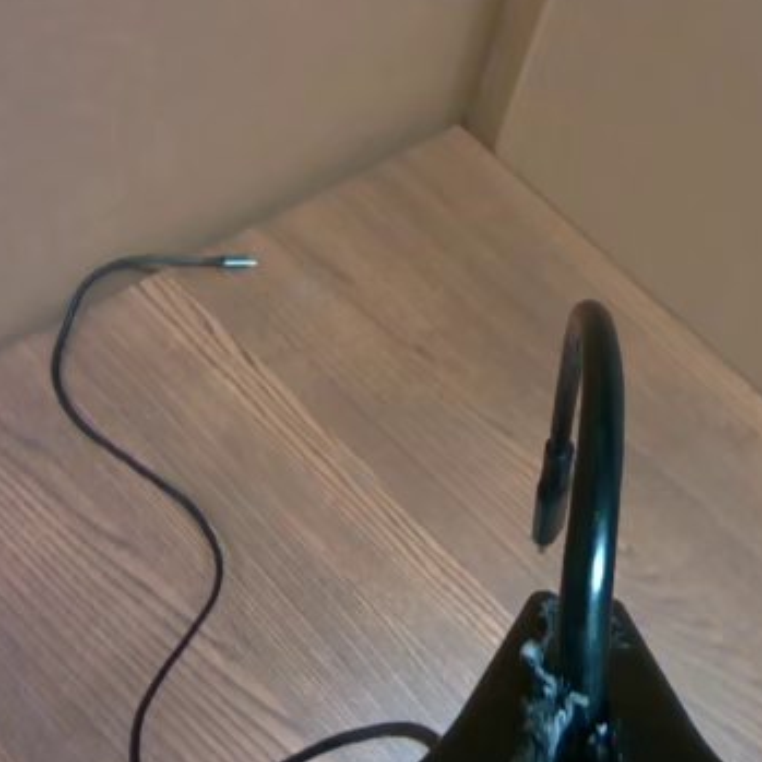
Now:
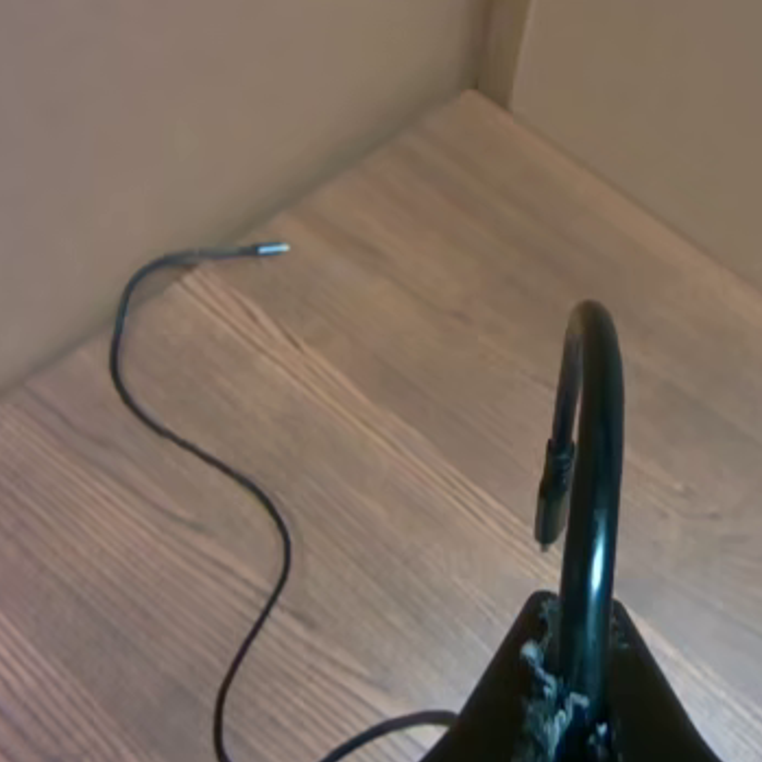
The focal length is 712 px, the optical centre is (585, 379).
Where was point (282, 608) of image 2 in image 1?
[204, 636]
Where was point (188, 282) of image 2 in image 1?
[147, 287]
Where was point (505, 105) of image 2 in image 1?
[491, 147]
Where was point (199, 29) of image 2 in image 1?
[194, 41]
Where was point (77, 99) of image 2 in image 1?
[57, 95]
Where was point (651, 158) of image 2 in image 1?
[628, 217]
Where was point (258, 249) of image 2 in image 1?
[224, 262]
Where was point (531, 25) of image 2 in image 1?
[526, 74]
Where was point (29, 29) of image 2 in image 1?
[18, 22]
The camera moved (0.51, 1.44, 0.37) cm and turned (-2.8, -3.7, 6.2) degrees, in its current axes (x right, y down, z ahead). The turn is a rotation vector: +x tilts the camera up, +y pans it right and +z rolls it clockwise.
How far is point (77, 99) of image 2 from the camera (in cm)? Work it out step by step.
Match in image 1: (57, 95)
Lens distortion: small
Corrected for the turn = (57, 95) rotated by (2.8, 3.7, -6.2) degrees = (88, 123)
Disparity in y = 123 - 99 = 24 px
Pixels from centre = 123 - 379 = -256 px
Depth = (focal length · move down - pixels from centre · move ahead) / disparity = (712 · 1.44 - (-256) · 0.37) / 24 = (1025.28 - (-94.72)) / 24 = 1120 / 24 = 46.7 cm
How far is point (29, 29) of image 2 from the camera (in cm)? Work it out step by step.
Match in image 1: (18, 22)
Lens distortion: too large to triangulate
Estimated depth ≈ 41.3 cm
